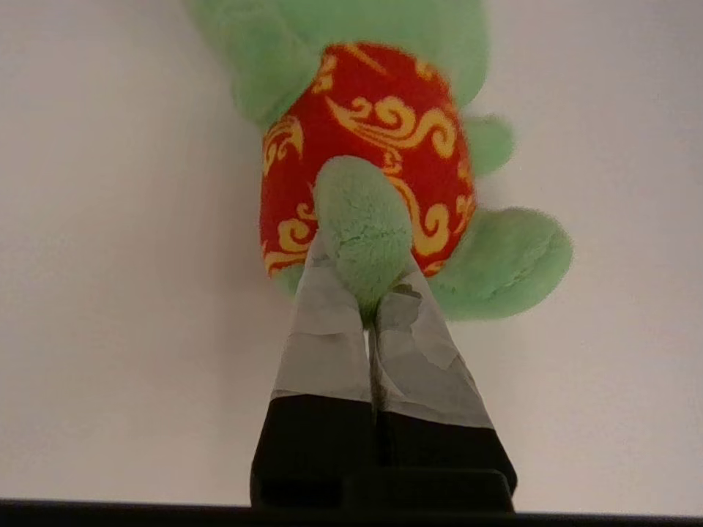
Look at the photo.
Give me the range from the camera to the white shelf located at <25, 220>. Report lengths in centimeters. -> roughly 17.2 centimeters
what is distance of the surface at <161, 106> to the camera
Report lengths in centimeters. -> roughly 19.8 centimeters
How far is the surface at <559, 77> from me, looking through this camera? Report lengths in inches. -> roughly 9.9 inches
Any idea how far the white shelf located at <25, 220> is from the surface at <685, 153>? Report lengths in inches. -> roughly 12.0 inches
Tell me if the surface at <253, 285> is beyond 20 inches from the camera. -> no
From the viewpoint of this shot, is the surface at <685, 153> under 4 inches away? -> no
